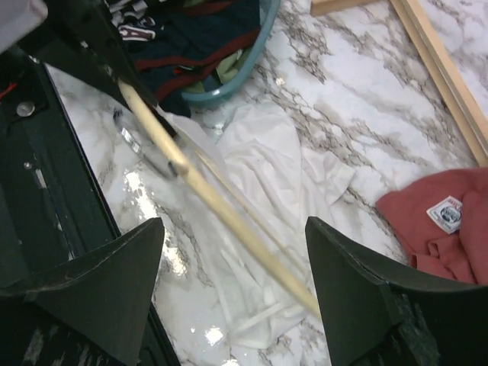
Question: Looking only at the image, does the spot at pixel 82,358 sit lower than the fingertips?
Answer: Yep

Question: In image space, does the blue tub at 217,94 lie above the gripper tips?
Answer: Yep

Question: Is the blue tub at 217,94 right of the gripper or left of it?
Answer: Left

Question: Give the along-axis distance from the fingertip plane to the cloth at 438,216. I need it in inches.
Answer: Approx. 5.1in

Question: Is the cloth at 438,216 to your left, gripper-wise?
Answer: Nope

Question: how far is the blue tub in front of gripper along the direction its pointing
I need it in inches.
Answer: Approx. 10.1in

